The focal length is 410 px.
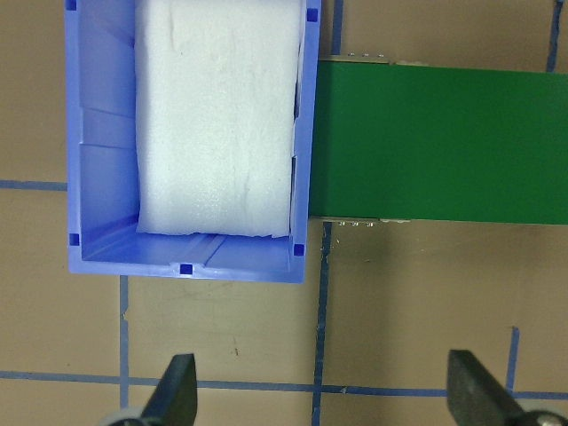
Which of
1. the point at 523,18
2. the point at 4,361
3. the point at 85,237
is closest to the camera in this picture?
the point at 85,237

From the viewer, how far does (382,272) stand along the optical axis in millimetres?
494

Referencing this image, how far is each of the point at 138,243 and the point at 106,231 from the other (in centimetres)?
3.8

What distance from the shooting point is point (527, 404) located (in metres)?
0.517

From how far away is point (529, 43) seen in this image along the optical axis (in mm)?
460

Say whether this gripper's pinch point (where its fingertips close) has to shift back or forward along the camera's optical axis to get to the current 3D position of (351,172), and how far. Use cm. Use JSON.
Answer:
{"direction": "forward", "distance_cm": 24.5}

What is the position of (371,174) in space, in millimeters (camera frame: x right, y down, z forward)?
(84, -40, 406)

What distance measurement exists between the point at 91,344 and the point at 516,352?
0.525m

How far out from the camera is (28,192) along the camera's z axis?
0.480 metres

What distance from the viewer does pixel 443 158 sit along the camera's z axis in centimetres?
40.5

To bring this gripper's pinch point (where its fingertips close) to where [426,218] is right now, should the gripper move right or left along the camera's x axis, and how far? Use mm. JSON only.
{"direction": "right", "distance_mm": 127}

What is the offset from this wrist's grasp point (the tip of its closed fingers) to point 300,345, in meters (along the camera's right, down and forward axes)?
(0.005, 0.103, 0.345)

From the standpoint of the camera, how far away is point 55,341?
1.655ft

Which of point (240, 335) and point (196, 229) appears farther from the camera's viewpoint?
point (240, 335)

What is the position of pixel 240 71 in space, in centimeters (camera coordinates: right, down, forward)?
(-4.8, -15.0, 43.1)

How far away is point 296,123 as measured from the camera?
0.337 m

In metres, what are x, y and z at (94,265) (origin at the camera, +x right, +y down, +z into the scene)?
(-0.162, 0.043, 0.348)

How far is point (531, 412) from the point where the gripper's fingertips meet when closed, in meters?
0.076

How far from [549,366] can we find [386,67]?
0.422 m

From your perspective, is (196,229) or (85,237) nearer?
(85,237)

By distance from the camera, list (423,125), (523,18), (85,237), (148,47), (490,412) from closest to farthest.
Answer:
(490,412) < (85,237) < (423,125) < (148,47) < (523,18)

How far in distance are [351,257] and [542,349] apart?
266 millimetres

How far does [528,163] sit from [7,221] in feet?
1.893

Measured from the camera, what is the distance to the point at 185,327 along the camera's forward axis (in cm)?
50.2

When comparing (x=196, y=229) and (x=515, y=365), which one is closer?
(x=196, y=229)

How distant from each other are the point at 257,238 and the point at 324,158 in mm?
120

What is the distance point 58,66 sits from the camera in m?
0.461
